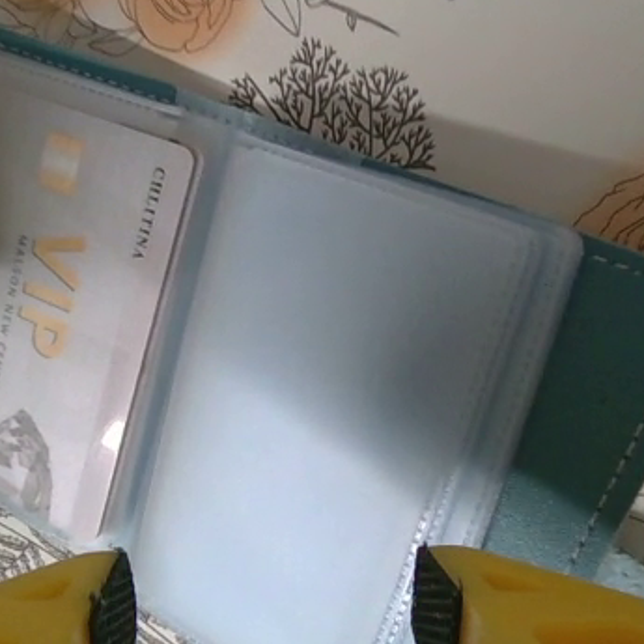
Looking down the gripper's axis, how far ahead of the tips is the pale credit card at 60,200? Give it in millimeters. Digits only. 71
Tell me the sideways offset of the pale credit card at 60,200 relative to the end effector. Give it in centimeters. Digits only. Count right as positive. -4.2
